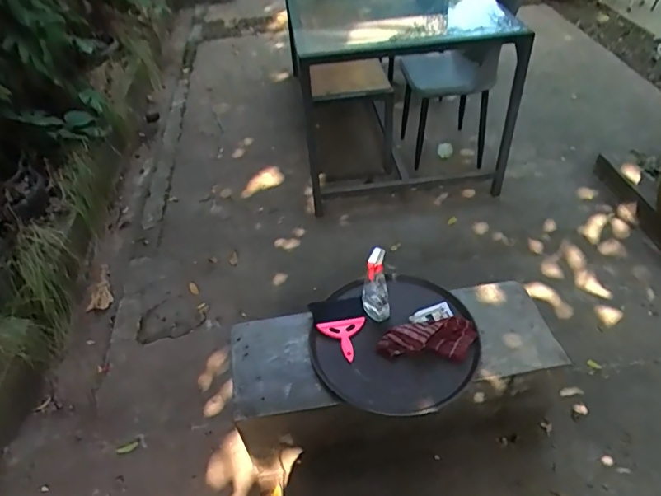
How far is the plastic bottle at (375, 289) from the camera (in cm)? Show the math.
Edges: (374, 247), (380, 322)
Physical size ≈ 20.5 cm
Apparent size = √((380 - 374)² + (322 - 247)²) = 75 px
Focal length ≈ 500 px
Distance from the camera = focal length × physical size / apparent size = 500 × 20.5 / 75 = 136.7 cm
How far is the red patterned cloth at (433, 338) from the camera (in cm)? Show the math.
Edges: (385, 334), (475, 340)
Physical size ≈ 23.6 cm
Apparent size = √((475 - 385)² + (340 - 334)²) = 90 px
Distance from the camera = focal length × physical size / apparent size = 500 × 23.6 / 90 = 131.1 cm
